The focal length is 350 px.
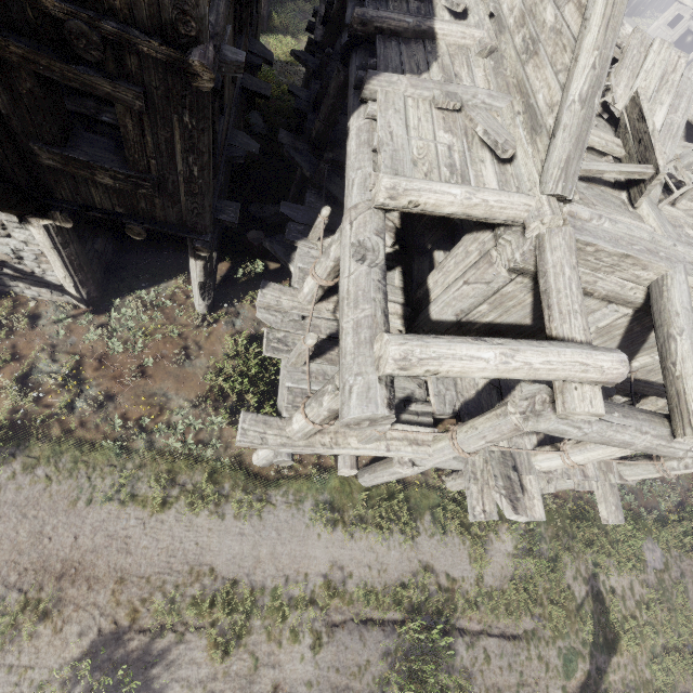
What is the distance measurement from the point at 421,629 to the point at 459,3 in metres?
12.2

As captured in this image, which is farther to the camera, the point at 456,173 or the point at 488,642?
the point at 488,642

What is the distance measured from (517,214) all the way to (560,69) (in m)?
2.11

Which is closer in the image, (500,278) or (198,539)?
(500,278)

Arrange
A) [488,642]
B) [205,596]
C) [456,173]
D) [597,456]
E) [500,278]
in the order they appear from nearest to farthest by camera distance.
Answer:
[456,173] → [500,278] → [597,456] → [205,596] → [488,642]

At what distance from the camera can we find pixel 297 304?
20.6 ft

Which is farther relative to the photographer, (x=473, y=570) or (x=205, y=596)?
(x=473, y=570)

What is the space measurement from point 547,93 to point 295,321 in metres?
5.07

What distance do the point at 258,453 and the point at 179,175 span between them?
16.2 ft

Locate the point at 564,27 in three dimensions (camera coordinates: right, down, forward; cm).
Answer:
(301, -440, 479)

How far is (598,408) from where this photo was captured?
367cm

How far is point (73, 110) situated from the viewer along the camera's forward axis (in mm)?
5742

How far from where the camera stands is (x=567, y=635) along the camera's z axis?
8.16m

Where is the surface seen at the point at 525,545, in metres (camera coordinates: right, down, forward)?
(4.46, 4.95, 8.62)

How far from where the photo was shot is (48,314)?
716 cm

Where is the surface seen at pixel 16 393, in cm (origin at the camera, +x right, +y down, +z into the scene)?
(-611, 87, 642)

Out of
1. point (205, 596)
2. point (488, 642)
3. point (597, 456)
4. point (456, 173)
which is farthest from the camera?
point (488, 642)

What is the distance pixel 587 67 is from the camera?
4309mm

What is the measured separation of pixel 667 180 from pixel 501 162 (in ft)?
10.5

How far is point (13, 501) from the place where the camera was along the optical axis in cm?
575

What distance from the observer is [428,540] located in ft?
25.5

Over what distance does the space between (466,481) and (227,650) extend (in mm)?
4968

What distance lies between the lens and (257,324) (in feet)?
27.9
